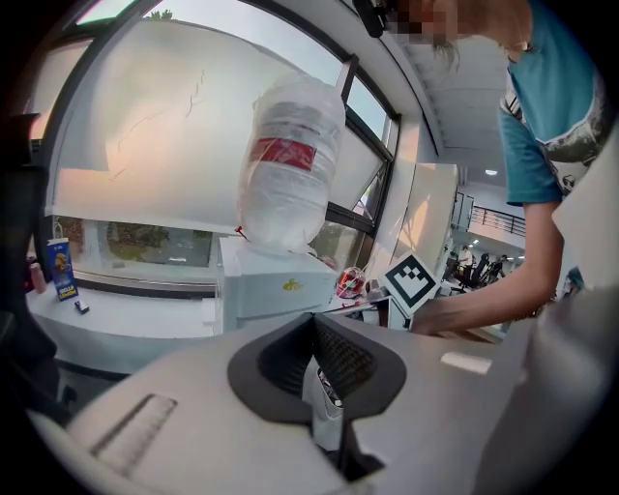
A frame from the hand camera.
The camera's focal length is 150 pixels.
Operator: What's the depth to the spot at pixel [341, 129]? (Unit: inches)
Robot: Roughly 12.8 inches.
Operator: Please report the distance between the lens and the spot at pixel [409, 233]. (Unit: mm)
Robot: Roughly 1240 millimetres.
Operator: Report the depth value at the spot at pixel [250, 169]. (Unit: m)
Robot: Roughly 0.290 metres.
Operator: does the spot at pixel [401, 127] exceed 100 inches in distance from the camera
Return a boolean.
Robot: False
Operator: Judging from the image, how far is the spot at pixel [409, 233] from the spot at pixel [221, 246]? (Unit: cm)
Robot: Roughly 147.8 centimetres.
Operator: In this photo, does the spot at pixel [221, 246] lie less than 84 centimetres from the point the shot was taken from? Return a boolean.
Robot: True
